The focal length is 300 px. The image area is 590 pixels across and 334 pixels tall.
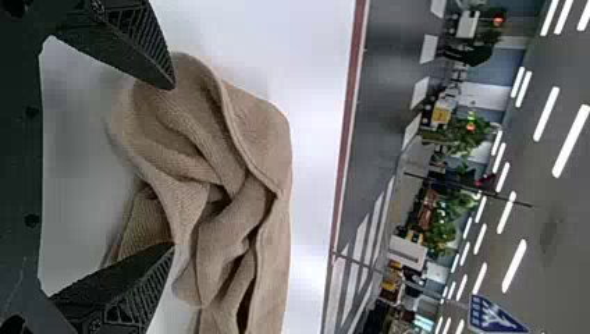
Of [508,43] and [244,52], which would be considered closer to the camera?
[244,52]

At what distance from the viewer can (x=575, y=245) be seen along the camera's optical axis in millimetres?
3908

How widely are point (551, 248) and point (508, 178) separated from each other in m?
4.691

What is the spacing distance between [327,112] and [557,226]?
5794mm

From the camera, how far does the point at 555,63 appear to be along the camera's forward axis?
729.0cm

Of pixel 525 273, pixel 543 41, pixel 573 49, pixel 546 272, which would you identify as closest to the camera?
pixel 546 272

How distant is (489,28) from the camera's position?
932.9cm

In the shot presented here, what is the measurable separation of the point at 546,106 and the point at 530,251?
3.732 m

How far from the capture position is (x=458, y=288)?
978.5 centimetres

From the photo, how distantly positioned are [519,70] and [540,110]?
4.222 metres

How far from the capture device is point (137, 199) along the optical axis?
0.746 feet

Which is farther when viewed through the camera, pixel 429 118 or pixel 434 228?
pixel 434 228

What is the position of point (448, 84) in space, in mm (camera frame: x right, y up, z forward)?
(5305, 2824, 10350)

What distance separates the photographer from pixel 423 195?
1034.2cm

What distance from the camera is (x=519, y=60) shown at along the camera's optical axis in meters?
10.637

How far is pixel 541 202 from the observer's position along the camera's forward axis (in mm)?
5486

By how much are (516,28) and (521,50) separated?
0.787 meters

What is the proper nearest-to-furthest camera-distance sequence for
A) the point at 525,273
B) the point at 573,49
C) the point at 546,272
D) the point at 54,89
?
the point at 54,89 → the point at 546,272 → the point at 525,273 → the point at 573,49

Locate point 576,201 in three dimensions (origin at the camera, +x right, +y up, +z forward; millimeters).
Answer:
(3957, -496, 4195)

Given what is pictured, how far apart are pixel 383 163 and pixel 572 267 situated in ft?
9.181

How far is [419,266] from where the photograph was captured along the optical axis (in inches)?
286.61

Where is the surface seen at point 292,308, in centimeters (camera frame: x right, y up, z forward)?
(-0.5, -27.9, 58.8)

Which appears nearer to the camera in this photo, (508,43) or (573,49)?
(573,49)
